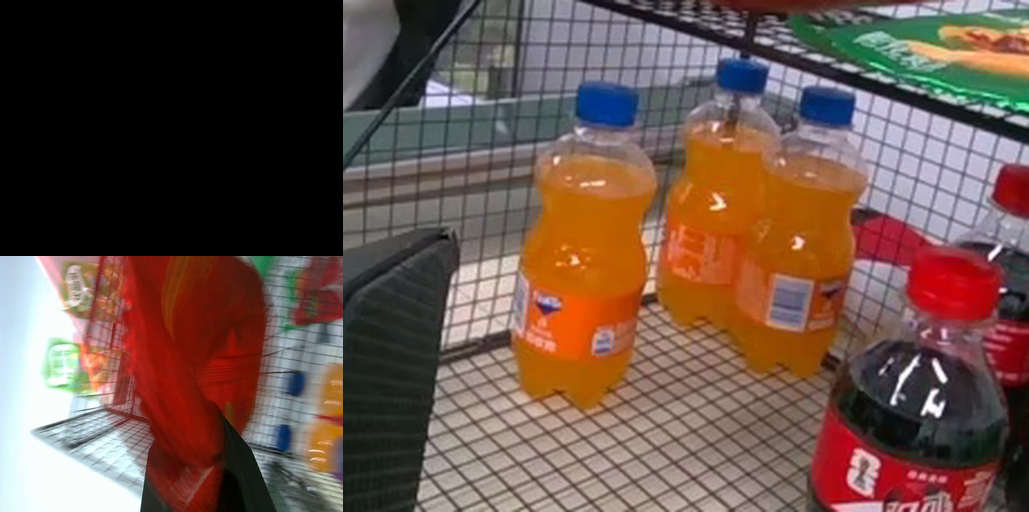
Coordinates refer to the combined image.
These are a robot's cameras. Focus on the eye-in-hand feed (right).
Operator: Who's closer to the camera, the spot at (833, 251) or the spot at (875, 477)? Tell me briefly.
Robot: The spot at (875, 477) is nearer.
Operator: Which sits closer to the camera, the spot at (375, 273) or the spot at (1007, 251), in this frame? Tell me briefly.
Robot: The spot at (375, 273) is nearer.
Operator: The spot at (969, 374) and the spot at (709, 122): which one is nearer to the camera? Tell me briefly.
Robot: The spot at (969, 374) is the nearer one.
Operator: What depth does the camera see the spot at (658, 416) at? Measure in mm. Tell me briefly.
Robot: Looks like 472 millimeters.
